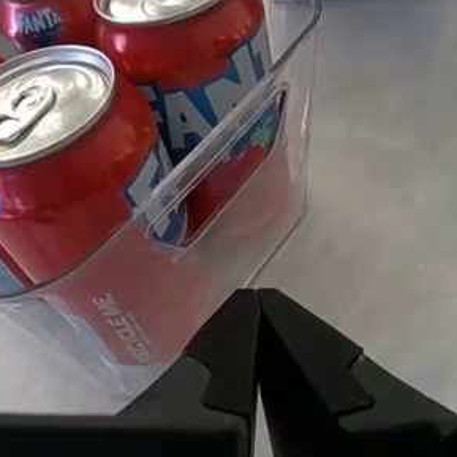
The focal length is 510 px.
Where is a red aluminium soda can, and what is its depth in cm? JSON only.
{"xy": [51, 138], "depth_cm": 13.9}
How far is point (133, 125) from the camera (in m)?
0.15
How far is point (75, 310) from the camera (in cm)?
16.4
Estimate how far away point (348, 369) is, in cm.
6.9
